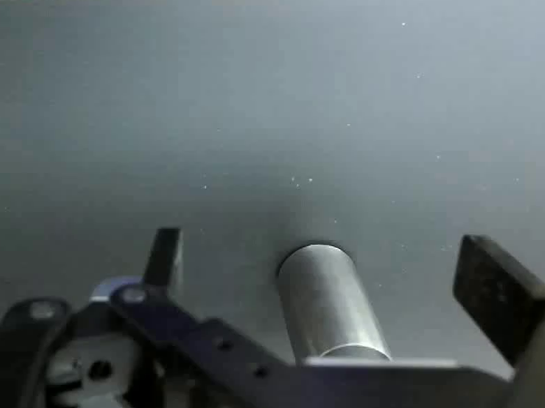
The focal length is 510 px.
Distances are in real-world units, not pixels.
Report the point-to-point distance between pixel (468,142) and pixel (202,301). -> 365 millimeters.
How far away from the viewer does pixel (468,142) sit? -> 599 millimeters.
Identify the one closer to the camera: pixel (539,363) or pixel (528,153). -> Pixel (539,363).
Relative to pixel (495,398), how far back does pixel (371,28) sit? -> 460 millimeters.
What's the depth to pixel (521,232)? -> 643 millimeters.
What's the camera depth reading for pixel (202,301)? -> 641 millimeters.
